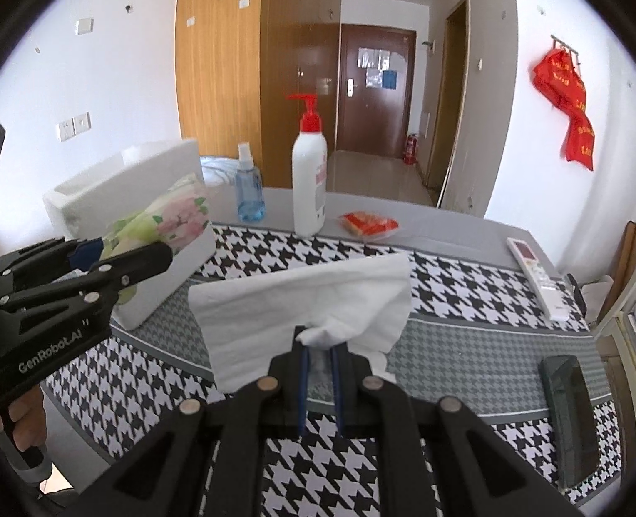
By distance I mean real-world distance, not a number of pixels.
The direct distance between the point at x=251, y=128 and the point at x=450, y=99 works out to 2.0 meters.
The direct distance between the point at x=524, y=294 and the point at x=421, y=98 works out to 3.6 meters.
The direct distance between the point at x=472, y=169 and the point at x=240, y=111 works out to 1.4 meters.
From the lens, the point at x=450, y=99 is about 1.9 meters away.
